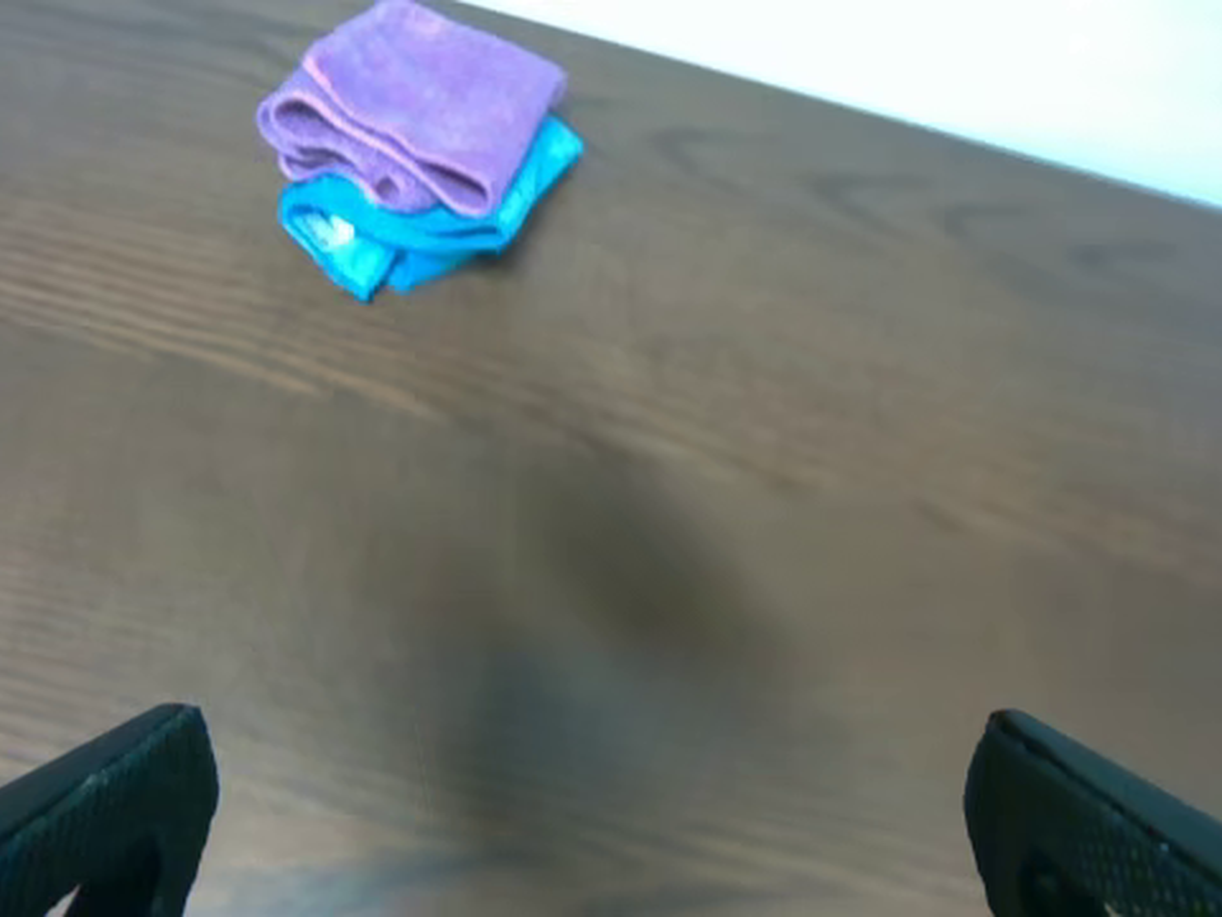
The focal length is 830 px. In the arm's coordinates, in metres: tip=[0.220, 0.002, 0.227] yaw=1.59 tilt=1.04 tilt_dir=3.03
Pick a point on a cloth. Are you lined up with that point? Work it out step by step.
Cloth: at (411, 105)
Going straight down, the gripper lands at: (433, 909)
Error right in the image ≈ -0.053 m
Error up in the image ≈ 0.334 m
Image right, in the arm's axes = (cos(yaw), sin(yaw)) = (cos(1.59), sin(1.59)) = (-0.019, 1.000)
Image up, in the arm's axes = (-sin(yaw), cos(yaw)) = (-1.000, -0.019)
Move = error right · image right + error up · image up = -0.053 · (-0.019, 1.000) + 0.334 · (-1.000, -0.019) = (-0.333, -0.059) m
Target = tip + move = (0.220, 0.002) + (-0.333, -0.059) = (-0.113, -0.057) m
Distance to move = √((-0.333)² + (-0.059)²) = 0.338 m
Lined up (within 0.02 m)? 0.338 ≥ 0.02, so no
